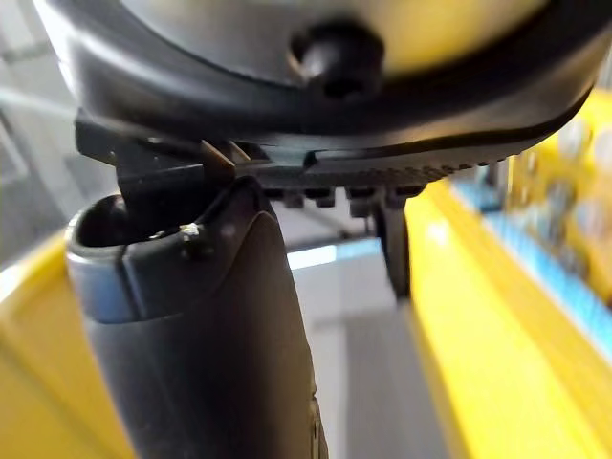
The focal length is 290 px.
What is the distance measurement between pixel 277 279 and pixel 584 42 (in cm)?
7.4

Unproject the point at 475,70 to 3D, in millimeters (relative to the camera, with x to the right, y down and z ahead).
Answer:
(28, -29, 50)

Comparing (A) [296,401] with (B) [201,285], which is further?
(A) [296,401]

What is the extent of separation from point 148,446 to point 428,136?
0.09 meters

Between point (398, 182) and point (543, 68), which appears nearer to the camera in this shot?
point (543, 68)

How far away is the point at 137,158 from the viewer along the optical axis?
6.1 centimetres

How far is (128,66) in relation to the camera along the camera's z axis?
4.9 centimetres

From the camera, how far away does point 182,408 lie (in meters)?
0.06

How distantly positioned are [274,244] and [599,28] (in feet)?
0.24

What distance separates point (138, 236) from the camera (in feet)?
0.21

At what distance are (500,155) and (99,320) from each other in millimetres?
92

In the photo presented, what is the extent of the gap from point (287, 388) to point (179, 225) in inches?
1.87

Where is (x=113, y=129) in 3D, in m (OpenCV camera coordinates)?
(-0.042, -0.022, 0.060)

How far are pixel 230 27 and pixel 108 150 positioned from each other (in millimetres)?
39

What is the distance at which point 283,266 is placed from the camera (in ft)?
0.26

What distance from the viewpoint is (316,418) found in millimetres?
96

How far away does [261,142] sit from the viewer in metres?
0.06

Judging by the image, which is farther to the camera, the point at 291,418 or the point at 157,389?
the point at 291,418

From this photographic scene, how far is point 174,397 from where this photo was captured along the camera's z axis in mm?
54

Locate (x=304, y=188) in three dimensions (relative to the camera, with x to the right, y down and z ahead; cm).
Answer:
(-0.3, -1.4, 9.1)

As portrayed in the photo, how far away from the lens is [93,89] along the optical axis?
53 mm
